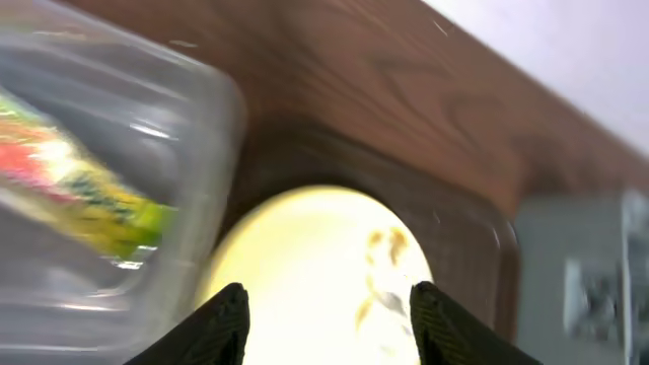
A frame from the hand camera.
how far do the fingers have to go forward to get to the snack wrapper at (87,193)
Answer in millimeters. 86
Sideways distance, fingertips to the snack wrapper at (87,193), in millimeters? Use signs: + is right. -130
